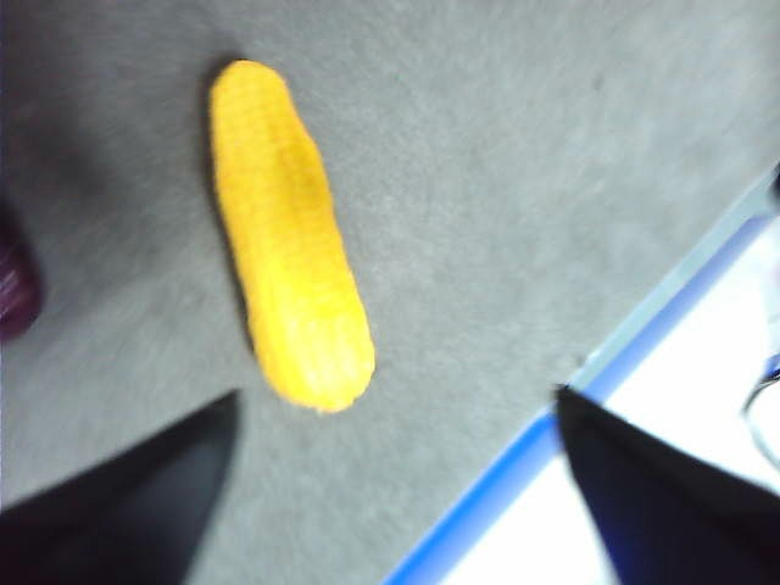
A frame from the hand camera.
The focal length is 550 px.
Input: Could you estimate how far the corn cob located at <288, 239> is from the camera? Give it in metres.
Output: 0.202 m
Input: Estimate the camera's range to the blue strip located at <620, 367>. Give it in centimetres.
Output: 33.6 cm
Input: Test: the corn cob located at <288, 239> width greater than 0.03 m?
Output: Yes
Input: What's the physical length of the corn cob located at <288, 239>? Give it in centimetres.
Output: 13.7 cm
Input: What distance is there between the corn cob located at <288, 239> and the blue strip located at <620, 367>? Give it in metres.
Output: 0.229 m
